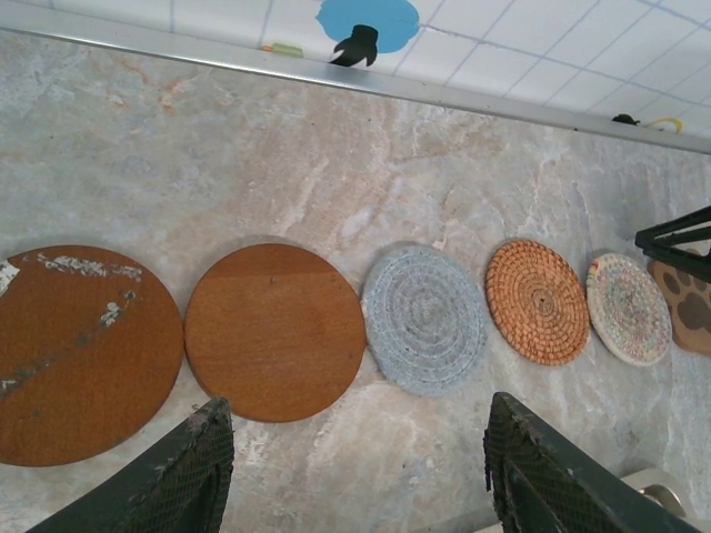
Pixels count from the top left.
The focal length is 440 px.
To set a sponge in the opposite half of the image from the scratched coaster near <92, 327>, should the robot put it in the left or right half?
Right
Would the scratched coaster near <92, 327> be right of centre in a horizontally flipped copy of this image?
Yes
